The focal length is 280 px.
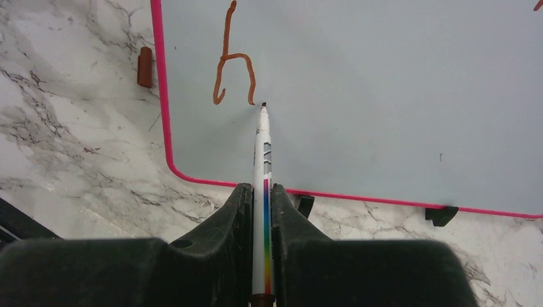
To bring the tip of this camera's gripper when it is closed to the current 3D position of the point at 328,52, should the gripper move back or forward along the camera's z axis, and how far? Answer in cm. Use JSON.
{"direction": "forward", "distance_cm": 2.7}

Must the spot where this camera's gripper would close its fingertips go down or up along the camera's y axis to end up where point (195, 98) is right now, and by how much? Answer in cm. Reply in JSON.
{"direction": "up", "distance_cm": 6.0}

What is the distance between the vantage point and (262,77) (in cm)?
18.7

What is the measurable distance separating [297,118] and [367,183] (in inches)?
4.17

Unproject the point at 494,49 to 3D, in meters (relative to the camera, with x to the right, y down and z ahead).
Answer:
(0.142, -0.068, 0.176)

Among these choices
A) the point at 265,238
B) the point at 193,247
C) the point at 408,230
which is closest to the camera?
the point at 193,247

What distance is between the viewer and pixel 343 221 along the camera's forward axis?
301mm

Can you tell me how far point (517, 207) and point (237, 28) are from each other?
1.126 ft

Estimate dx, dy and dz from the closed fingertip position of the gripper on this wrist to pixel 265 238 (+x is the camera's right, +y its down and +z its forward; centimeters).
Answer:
(0.2, 1.6, -3.2)

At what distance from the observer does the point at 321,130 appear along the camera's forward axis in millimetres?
220

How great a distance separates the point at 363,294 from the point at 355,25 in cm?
16.8

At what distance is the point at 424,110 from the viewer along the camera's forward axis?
209 mm

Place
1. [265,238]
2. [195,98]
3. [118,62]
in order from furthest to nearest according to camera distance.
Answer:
1. [118,62]
2. [195,98]
3. [265,238]

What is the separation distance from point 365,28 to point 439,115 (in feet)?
0.32

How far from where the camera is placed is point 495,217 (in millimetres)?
339

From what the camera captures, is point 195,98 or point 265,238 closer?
point 265,238

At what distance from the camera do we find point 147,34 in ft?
0.96

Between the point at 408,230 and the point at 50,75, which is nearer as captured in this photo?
the point at 50,75

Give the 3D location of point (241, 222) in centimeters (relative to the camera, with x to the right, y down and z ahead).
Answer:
(-1.1, 2.3, 9.4)

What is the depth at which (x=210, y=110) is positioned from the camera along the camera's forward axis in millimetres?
206

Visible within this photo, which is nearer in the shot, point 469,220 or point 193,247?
point 193,247

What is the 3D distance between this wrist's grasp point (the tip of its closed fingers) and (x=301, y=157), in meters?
0.10

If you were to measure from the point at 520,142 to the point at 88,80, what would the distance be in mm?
400

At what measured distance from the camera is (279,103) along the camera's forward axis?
0.664 ft

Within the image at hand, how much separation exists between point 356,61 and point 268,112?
0.232 ft

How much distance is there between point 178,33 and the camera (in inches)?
6.57

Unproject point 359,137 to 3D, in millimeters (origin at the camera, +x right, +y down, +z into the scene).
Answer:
(70, -14, 226)
